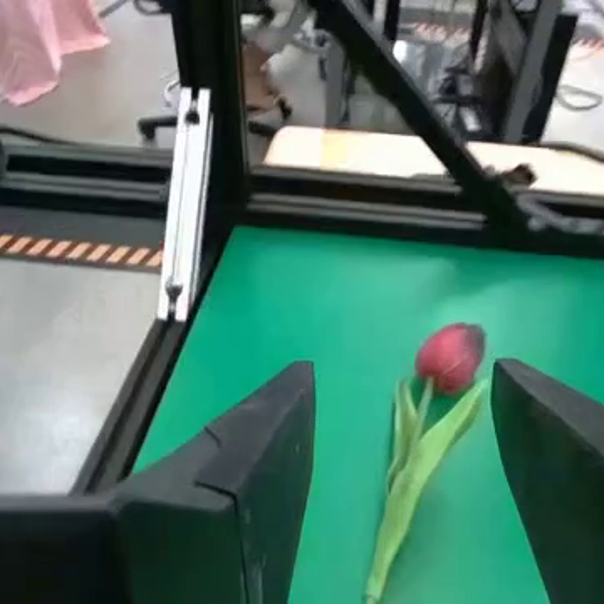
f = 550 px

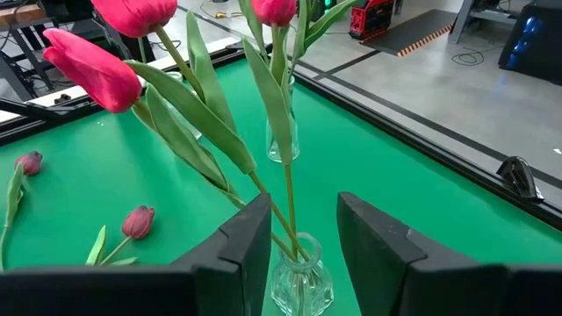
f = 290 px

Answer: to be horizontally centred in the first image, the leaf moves left.
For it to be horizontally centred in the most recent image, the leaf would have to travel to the right.
